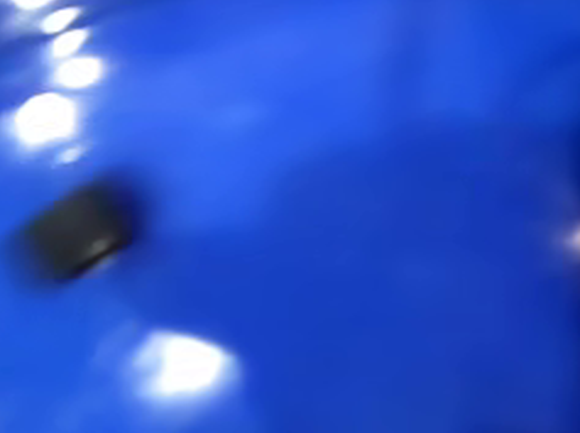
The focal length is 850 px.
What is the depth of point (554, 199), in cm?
14.7
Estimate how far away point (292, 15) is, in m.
0.148
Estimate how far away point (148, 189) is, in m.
0.155
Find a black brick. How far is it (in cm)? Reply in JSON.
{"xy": [77, 231], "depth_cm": 14.8}
